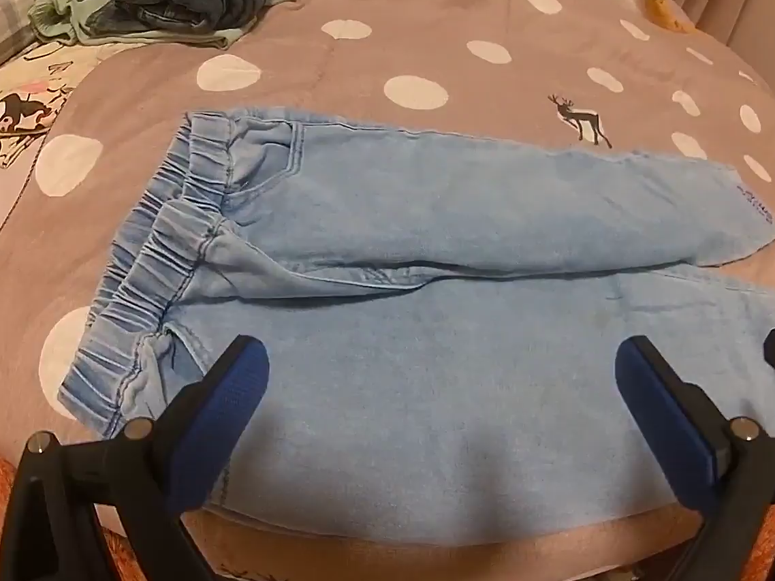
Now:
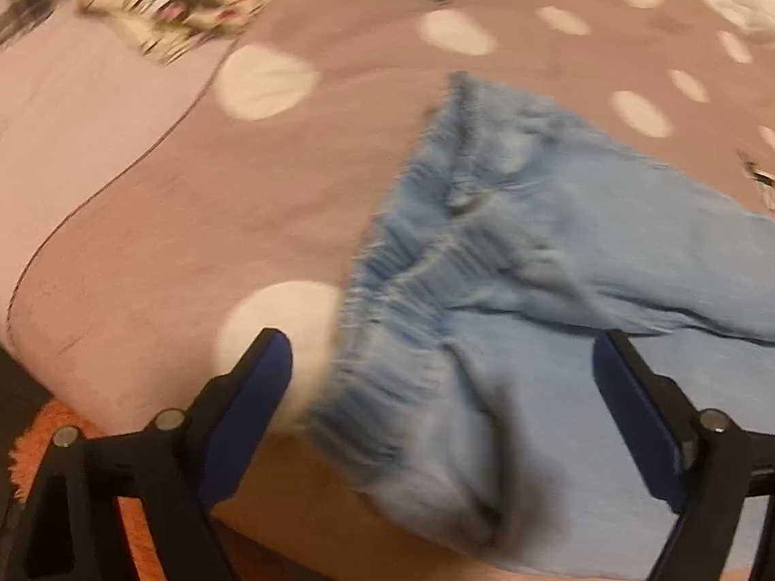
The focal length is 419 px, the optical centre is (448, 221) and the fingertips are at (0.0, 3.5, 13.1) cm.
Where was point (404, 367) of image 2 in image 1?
[118, 345]
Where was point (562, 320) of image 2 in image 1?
[267, 295]
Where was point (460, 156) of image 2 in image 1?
[183, 179]
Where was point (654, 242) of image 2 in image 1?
[393, 205]
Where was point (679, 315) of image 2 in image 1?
[420, 269]
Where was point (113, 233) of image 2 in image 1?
out of view
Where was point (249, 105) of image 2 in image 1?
[57, 185]
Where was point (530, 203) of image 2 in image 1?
[256, 202]
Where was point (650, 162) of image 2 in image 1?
[407, 134]
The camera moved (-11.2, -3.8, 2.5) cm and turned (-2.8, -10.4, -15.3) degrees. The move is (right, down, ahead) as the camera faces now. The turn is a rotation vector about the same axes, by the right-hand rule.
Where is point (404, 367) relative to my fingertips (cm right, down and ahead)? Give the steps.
In image 1: (118, 345)
Lens distortion: too large to triangulate
Depth by eye ≈ 13.5 cm
Right of the camera ≈ -1.5 cm
Down from the camera ≈ 5.0 cm
From the fingertips = (right, down, depth) − fingertips = (-1.5, 5.0, 13.5) − (0.0, 3.5, 13.1) = (-1.5, 1.5, 0.4) cm
Between the fingers? maybe
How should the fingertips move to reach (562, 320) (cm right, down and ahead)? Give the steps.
In image 1: (267, 295)
Lens distortion: too large to triangulate
Depth by eye ≈ 18.4 cm
Right of the camera ≈ 5.3 cm
Down from the camera ≈ 4.6 cm
From the fingertips = (right, down, depth) − fingertips = (5.3, 4.6, 18.4) − (0.0, 3.5, 13.1) = (5.3, 1.1, 5.3) cm
Between the fingers? no
